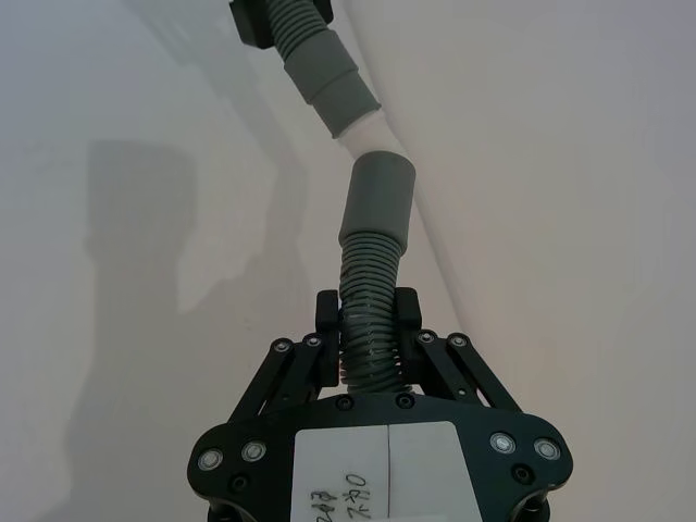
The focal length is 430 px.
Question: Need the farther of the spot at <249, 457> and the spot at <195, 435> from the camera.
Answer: spot at <195, 435>

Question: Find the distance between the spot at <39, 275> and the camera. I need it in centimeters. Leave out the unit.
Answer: 19.6

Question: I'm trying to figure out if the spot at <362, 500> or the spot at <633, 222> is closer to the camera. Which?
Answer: spot at <362, 500>

